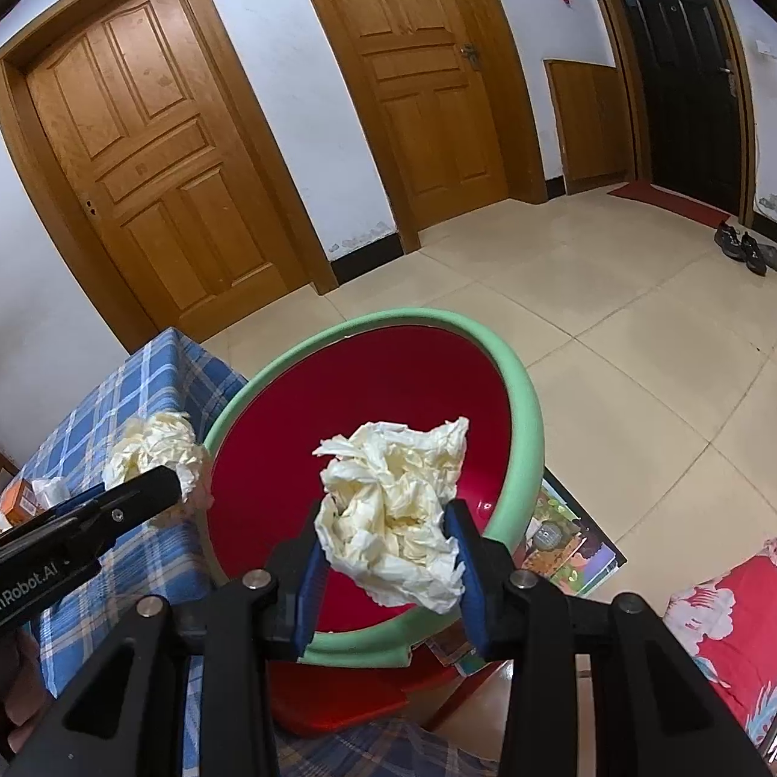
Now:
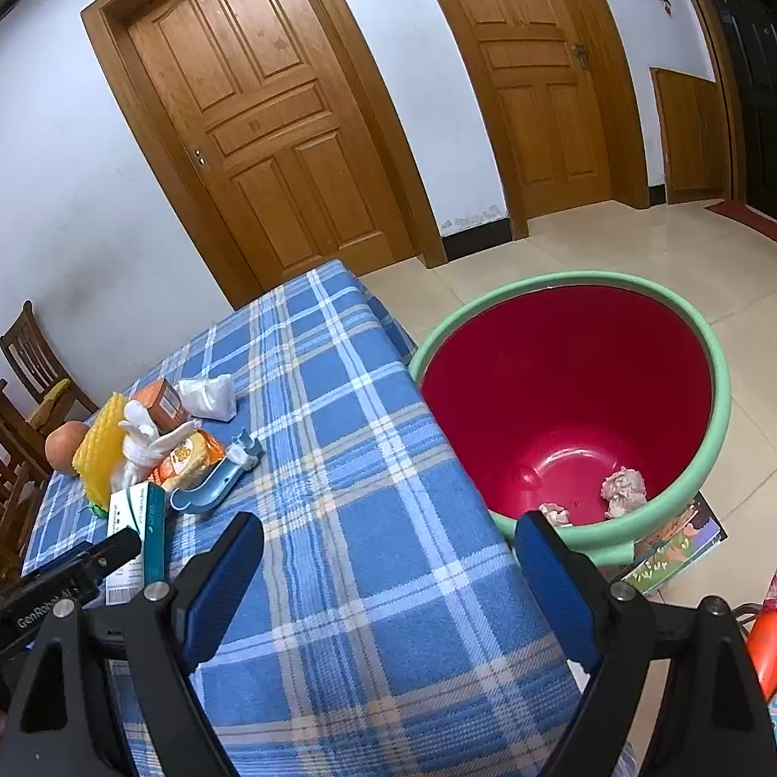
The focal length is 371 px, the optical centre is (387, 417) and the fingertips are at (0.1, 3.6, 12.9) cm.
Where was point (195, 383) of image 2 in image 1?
[41, 483]
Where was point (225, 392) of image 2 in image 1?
[59, 493]
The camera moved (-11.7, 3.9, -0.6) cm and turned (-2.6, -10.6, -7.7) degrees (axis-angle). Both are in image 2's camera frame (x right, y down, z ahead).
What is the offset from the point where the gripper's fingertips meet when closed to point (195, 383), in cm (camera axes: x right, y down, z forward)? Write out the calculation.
In image 1: (41, 483)
Lens distortion: too large to triangulate
Depth: about 29.1 cm
Right of the camera: about -16.8 cm
Down from the camera: about -3.0 cm
From the fingertips = (right, down, depth) - fingertips = (-16.8, -3.0, 29.1) - (0.1, 3.6, 12.9) = (-16.9, -6.6, 16.2) cm
If I closed now, would that point be between the fingertips? no
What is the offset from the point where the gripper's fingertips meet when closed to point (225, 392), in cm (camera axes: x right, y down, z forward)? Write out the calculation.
In image 1: (59, 493)
Lens distortion: too large to triangulate
Depth: about 27.9 cm
Right of the camera: about -13.1 cm
Down from the camera: about -2.1 cm
From the fingertips = (right, down, depth) - fingertips = (-13.1, -2.1, 27.9) - (0.1, 3.6, 12.9) = (-13.2, -5.7, 15.0) cm
If I closed now, would that point be between the fingertips? no
